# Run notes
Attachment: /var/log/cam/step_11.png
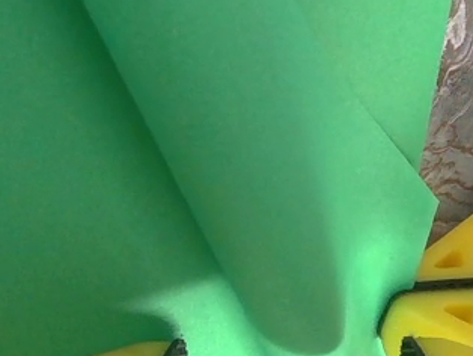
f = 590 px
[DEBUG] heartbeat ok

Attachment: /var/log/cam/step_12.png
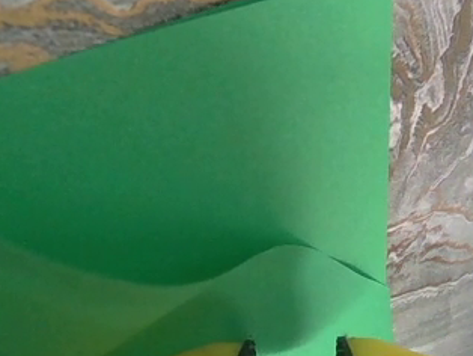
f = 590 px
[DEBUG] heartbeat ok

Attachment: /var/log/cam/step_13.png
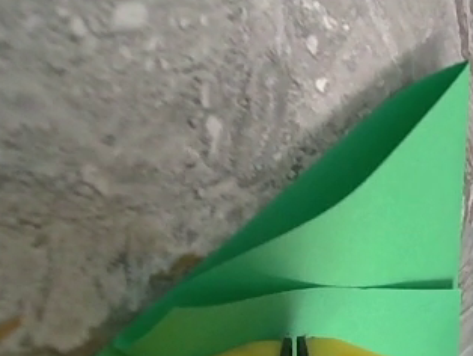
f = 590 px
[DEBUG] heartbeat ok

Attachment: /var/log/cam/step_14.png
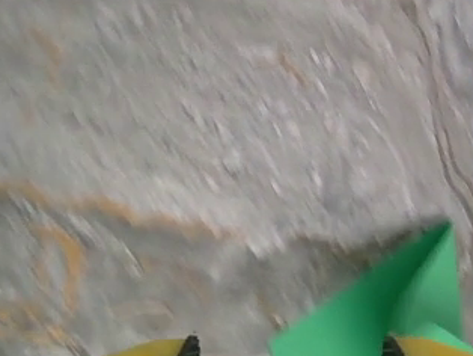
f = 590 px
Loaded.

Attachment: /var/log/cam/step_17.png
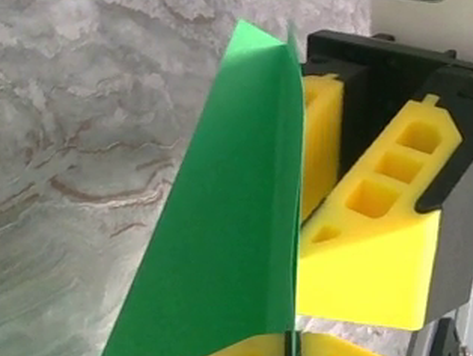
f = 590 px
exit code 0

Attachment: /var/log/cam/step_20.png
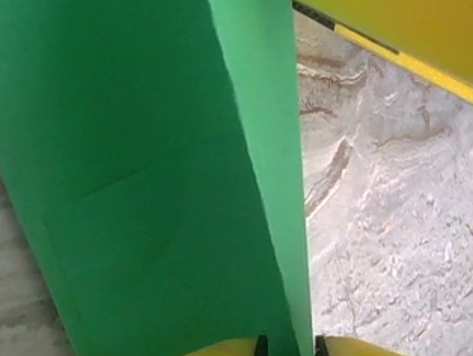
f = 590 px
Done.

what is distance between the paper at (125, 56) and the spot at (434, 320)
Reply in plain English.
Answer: Measured point to point, the paper at (125, 56) and the spot at (434, 320) are 14.3 centimetres apart.
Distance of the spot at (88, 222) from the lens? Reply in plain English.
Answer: Measured from the camera, the spot at (88, 222) is 8.2 centimetres away.
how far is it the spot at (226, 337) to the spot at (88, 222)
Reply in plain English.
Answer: The distance of the spot at (226, 337) from the spot at (88, 222) is about 2.5 centimetres.
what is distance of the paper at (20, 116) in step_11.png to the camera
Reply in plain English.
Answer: The camera depth at the paper at (20, 116) in step_11.png is 6.4 centimetres.
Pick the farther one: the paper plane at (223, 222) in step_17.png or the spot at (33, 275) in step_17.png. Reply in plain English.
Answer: In terms of distance to the camera, between the paper plane at (223, 222) in step_17.png and the spot at (33, 275) in step_17.png the larger belongs to the spot at (33, 275) in step_17.png.
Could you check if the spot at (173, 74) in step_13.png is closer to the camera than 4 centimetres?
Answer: No.
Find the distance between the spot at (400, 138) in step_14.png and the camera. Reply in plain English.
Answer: The camera sees the spot at (400, 138) in step_14.png at a depth of 20.4 centimetres.
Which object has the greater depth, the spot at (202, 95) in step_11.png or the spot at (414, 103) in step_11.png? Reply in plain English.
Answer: Between the spot at (202, 95) in step_11.png and the spot at (414, 103) in step_11.png, the object deeper in the scene is the spot at (414, 103) in step_11.png.
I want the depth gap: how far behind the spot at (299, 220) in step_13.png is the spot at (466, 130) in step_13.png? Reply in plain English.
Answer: From the camera, the spot at (466, 130) in step_13.png is more distant than the spot at (299, 220) in step_13.png by 3.1 centimetres.
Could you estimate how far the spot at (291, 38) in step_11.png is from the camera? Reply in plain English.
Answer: From the lens, the spot at (291, 38) in step_11.png is about 7.6 centimetres away.
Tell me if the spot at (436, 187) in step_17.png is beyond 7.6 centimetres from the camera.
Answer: Yes.
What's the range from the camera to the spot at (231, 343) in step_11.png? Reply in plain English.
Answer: The spot at (231, 343) in step_11.png is at a depth of 9.8 centimetres.
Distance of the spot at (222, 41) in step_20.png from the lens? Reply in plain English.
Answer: In camera coordinates, the spot at (222, 41) in step_20.png has a depth of 7.0 centimetres.
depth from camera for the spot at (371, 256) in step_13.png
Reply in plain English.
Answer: The distance from the camera to the spot at (371, 256) in step_13.png is 10.8 centimetres.
